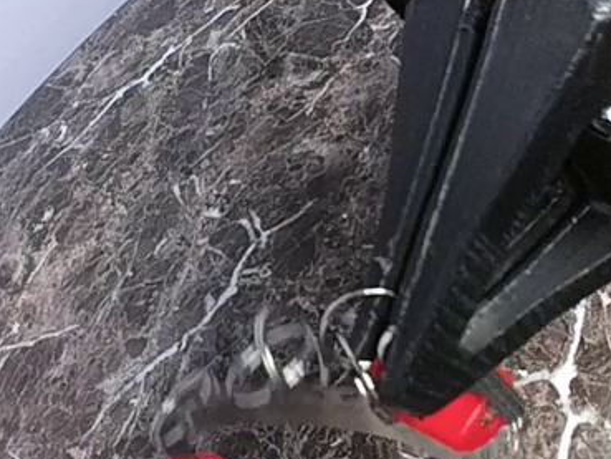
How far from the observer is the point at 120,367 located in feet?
1.189

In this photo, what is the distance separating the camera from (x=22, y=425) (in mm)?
353

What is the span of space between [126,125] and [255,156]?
0.149 m

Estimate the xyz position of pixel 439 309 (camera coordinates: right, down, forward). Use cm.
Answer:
(2.2, 1.3, 9.1)

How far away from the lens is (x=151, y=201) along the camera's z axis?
0.442m

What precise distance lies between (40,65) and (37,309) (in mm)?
345

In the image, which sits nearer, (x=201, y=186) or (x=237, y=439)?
(x=237, y=439)

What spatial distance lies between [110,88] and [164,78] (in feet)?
0.214

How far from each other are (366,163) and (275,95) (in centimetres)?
11.9

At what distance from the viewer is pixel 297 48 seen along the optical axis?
0.509m

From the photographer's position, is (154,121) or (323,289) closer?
(323,289)

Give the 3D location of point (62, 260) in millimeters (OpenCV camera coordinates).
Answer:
(-195, 27, 429)

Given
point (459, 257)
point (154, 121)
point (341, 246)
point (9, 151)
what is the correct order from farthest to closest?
point (9, 151) → point (154, 121) → point (341, 246) → point (459, 257)

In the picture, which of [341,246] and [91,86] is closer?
[341,246]

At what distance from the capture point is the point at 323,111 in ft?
1.484

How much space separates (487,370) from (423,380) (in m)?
0.015

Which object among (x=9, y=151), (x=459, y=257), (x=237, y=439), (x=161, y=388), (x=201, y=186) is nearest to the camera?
(x=459, y=257)

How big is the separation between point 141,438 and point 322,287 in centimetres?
15.0

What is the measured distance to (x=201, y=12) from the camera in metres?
0.592

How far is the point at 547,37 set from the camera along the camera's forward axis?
7.7 centimetres

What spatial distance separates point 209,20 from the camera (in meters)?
0.577

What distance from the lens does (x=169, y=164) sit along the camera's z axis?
460 mm

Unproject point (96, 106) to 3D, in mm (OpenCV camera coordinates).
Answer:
(-211, -120, 537)
